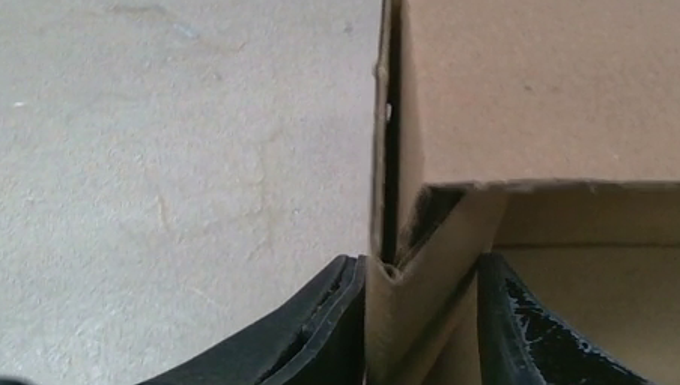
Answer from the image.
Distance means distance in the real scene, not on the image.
Please give distance of the spot at pixel x=325, y=346 from the spot at pixel x=346, y=121.
roughly 11.4 cm
Checking: how far is the spot at pixel x=325, y=346 from my camera right now?
The spot at pixel x=325, y=346 sits about 9.7 cm away.
Can you tell how far the spot at pixel x=346, y=121 is from the camera?
It's roughly 20.2 cm from the lens.
Where along the depth axis is the spot at pixel x=83, y=373, counting from the camera?
Around 16.6 cm.
